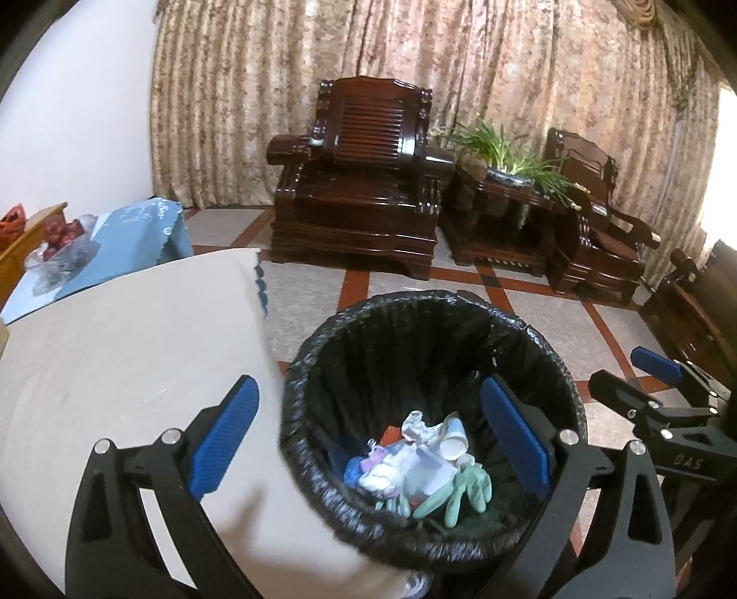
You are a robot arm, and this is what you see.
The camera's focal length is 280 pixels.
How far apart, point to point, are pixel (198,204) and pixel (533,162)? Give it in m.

roughly 2.472 m

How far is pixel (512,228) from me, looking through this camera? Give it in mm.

The depth is 1846 mm.

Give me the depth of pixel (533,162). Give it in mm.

The depth is 1353 mm.

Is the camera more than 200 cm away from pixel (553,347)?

no

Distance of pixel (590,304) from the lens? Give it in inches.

It's 55.3 in away.

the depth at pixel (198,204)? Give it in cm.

Pixel (198,204) sits about 193.5 cm away.

